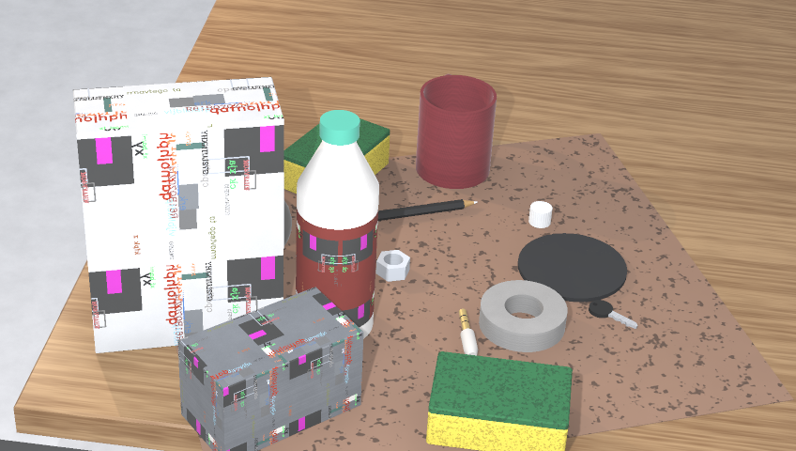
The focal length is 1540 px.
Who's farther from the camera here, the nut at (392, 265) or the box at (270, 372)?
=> The nut, by depth.
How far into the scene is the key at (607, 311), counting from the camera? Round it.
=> Maybe 128 cm.
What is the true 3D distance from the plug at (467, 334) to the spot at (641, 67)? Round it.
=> Estimated: 52 cm.
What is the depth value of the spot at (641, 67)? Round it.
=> Close to 164 cm.
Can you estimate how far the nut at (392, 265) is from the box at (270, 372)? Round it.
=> It's about 24 cm.
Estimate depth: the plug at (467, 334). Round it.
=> Depth: 124 cm.
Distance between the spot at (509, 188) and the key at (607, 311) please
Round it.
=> Roughly 20 cm.
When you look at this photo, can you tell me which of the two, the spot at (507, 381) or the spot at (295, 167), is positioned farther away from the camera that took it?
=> The spot at (295, 167).
